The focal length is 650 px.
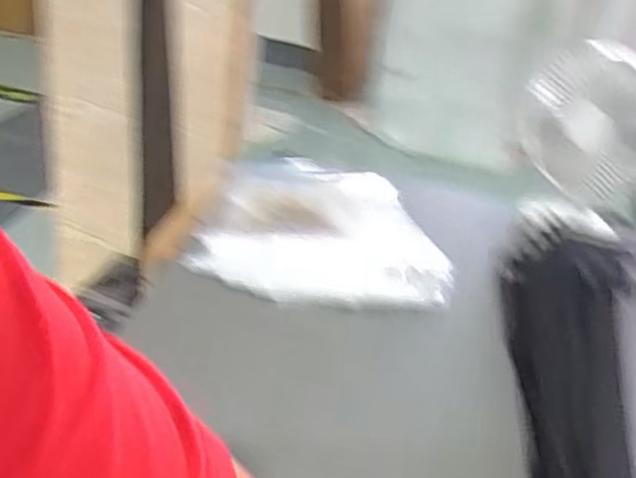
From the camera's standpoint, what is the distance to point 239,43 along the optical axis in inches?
35.44

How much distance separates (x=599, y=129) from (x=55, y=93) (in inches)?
31.18

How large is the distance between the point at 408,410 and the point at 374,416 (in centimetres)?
3.3

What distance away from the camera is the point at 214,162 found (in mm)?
975

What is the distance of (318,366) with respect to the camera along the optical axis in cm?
65.5

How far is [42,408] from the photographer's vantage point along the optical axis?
0.214m

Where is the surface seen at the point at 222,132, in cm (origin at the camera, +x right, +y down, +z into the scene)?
(-14.0, -15.6, 96.1)

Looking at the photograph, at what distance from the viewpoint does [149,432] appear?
0.250 meters

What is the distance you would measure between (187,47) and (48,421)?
0.795m

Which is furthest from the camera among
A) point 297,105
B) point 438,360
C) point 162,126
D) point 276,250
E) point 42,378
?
point 297,105

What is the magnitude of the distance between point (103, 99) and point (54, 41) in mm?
105

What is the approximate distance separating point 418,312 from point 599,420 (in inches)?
8.64

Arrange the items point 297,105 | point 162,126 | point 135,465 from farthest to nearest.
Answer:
point 297,105
point 162,126
point 135,465

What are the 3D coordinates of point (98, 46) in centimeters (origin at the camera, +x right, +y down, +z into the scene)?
(-32.2, -28.2, 95.9)

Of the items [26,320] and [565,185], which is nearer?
[26,320]

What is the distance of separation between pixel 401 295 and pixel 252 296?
16.6 cm

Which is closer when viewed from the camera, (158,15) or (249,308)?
(249,308)

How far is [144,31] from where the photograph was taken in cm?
94.2

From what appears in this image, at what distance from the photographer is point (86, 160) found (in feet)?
3.438

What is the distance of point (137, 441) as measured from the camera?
0.242 metres

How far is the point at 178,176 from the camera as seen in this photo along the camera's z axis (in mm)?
992

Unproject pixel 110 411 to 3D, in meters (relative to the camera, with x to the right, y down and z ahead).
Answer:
(-0.076, 0.062, 0.238)

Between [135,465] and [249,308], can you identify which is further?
[249,308]
